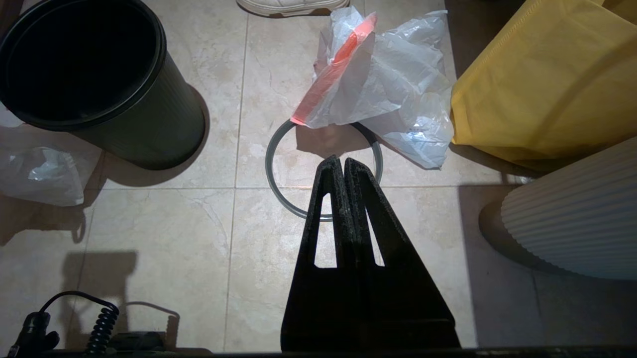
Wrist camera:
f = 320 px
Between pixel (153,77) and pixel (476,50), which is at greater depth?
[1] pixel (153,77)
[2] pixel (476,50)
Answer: [2]
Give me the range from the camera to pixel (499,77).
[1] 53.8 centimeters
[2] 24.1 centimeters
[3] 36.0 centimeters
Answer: [1]
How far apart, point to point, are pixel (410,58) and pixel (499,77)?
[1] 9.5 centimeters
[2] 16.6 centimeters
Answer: [2]
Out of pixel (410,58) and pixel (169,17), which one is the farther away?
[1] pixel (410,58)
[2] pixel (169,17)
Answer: [2]
